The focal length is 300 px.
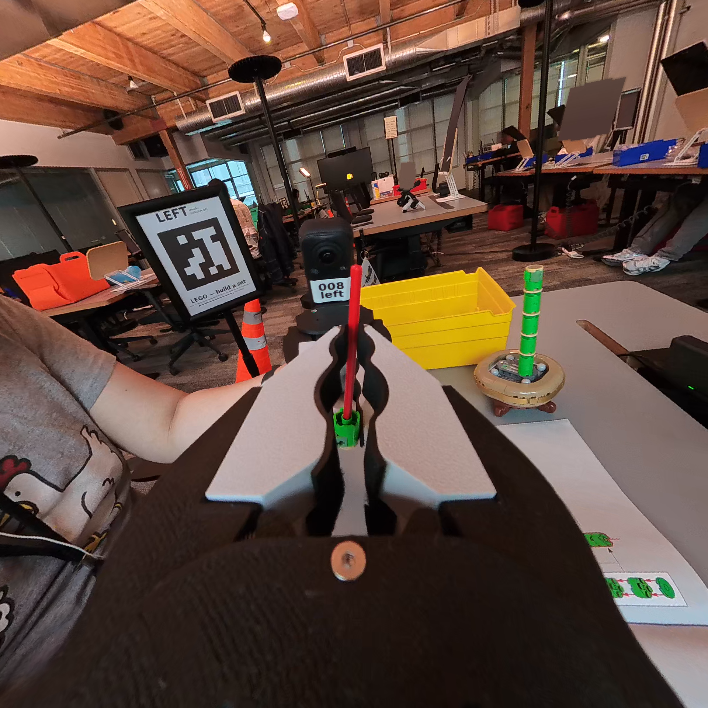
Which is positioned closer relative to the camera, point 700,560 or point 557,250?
point 700,560

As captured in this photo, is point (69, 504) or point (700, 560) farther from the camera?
point (69, 504)

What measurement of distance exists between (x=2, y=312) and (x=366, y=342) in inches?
17.20

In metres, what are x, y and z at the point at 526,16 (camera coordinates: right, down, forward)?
(2.658, -5.223, 4.590)

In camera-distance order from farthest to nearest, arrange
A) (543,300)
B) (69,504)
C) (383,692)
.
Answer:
1. (543,300)
2. (69,504)
3. (383,692)

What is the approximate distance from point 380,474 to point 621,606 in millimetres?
272

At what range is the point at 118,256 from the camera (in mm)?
2296

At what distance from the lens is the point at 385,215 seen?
1.955m

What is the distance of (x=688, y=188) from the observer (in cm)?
163.7

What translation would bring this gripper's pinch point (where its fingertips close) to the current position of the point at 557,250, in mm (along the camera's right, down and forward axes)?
(2030, -1013, 2804)

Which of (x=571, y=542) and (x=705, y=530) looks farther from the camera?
(x=705, y=530)

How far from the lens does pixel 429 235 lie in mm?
3951

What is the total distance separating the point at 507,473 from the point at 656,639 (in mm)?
260

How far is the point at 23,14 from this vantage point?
244.5 cm

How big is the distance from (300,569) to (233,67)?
3.108 metres

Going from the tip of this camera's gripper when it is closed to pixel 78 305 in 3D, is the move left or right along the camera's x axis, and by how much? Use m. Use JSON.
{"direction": "left", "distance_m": 1.905}

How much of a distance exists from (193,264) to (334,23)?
22.078ft

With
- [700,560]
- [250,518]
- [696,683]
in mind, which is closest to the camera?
[250,518]

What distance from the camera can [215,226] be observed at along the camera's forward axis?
789 millimetres

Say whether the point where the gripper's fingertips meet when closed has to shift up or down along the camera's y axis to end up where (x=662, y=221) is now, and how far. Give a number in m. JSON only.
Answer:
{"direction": "up", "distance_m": 0.921}

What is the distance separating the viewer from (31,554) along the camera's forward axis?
0.890 feet

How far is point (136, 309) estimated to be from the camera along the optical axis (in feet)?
13.906

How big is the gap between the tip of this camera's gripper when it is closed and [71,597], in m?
0.391

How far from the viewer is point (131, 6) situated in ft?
11.541

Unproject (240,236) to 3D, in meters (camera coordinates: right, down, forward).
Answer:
(-0.317, -0.330, 0.831)

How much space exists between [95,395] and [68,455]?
7.5 centimetres

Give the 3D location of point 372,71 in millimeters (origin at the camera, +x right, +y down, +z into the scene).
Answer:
(304, -4707, 4953)
